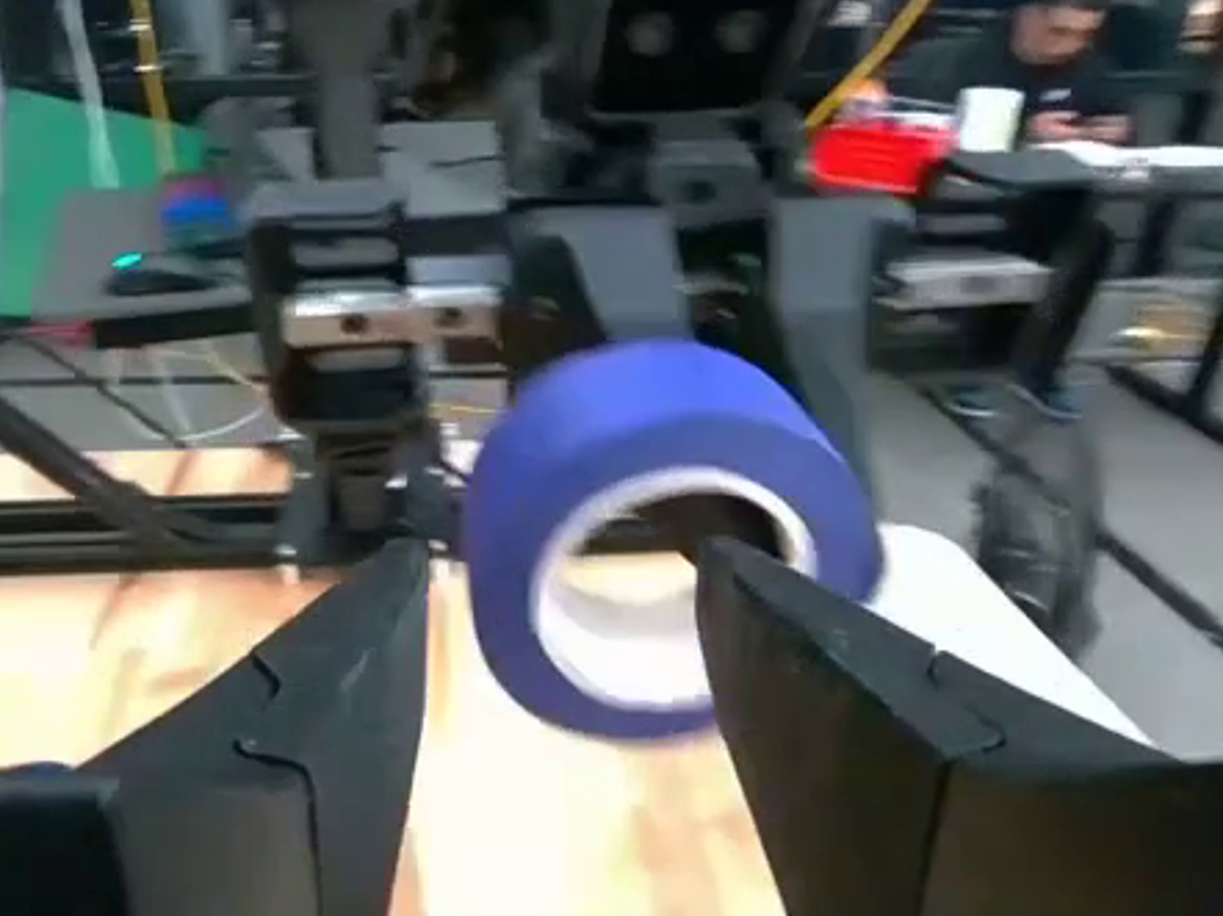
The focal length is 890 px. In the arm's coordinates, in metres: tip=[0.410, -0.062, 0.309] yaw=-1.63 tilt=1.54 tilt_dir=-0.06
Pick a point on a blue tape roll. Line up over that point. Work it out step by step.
Blue tape roll: pixel (648, 422)
Where the gripper would land: below the image
Gap right in the image ≈ 0.012 m
Gap up in the image ≈ 0.019 m
Image right, in the arm's axes = (cos(yaw), sin(yaw)) = (cos(-1.63), sin(-1.63)) = (-0.059, -0.998)
Image up, in the arm's axes = (-sin(yaw), cos(yaw)) = (0.998, -0.059)
Move = gap right * image right + gap up * image up = 0.012 * (-0.059, -0.998) + 0.019 * (0.998, -0.059) = (0.018, -0.013) m
Target = tip + move = (0.410, -0.062) + (0.018, -0.013) = (0.428, -0.075) m
Distance to move = sqrt(0.018^2 + (-0.013)^2) = 0.022 m
Already lined up (within 0.02 m)? 0.022 >= 0.02, so no
